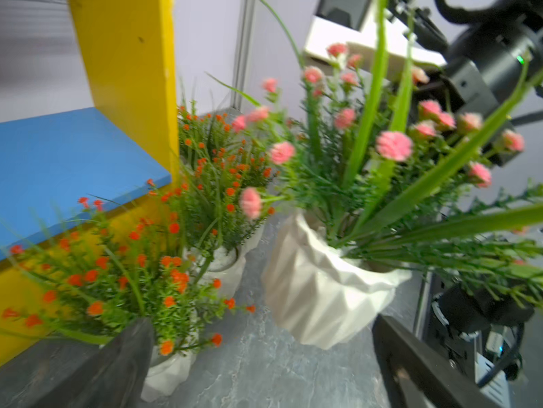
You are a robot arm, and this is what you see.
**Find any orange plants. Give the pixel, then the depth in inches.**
x=211, y=197, 10.2 in

